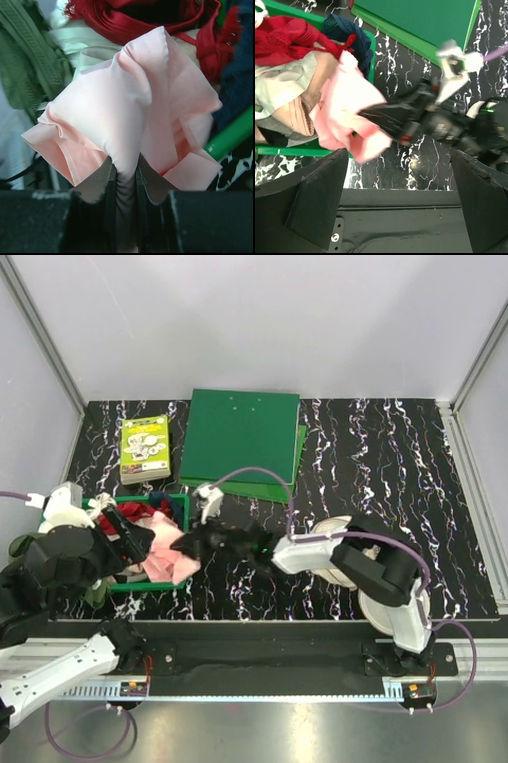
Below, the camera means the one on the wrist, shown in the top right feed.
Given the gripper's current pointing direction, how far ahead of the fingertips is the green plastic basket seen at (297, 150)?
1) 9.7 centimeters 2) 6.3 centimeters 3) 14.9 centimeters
1)
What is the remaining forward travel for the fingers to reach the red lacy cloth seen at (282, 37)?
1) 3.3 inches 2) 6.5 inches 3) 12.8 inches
2)
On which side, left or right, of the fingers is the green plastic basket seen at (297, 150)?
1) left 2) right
1)
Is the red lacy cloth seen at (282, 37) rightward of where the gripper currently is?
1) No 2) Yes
1)
